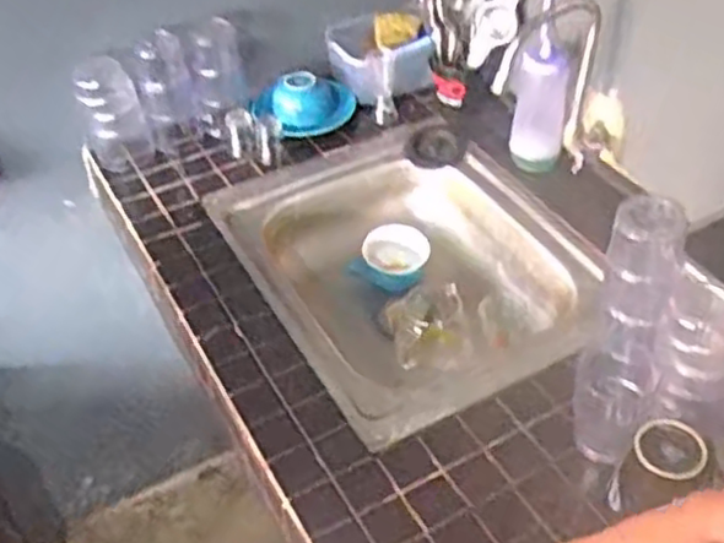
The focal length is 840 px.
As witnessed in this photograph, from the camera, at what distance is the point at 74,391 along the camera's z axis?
1.644 m

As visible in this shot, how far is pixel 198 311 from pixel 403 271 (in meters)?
0.306

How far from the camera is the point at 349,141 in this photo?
1.321 meters

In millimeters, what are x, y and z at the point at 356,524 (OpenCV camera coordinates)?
(-5, 248, 822)

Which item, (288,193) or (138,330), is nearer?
(288,193)

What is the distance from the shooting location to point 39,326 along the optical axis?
4.878 ft

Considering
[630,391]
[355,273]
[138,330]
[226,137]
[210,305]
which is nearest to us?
[630,391]

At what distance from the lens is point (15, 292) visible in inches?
55.66

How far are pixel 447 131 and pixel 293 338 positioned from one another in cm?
47.9

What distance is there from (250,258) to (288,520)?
416mm

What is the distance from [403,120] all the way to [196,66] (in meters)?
0.332

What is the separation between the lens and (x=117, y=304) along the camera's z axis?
1574mm

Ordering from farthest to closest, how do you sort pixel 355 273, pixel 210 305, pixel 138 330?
pixel 138 330 > pixel 355 273 > pixel 210 305

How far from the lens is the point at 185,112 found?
1307 mm

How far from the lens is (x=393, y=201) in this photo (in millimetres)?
1280

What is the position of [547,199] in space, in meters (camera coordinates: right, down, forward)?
(0.272, -0.106, 1.216)

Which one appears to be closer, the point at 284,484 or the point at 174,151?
the point at 284,484

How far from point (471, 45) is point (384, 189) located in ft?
0.852

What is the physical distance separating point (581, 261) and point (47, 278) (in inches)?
34.96

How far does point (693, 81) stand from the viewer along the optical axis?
111.1 centimetres

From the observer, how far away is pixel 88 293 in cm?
151.8

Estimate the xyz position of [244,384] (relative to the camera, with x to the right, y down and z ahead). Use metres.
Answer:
(-0.134, 0.130, 0.965)

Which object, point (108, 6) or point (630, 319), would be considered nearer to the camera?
point (630, 319)
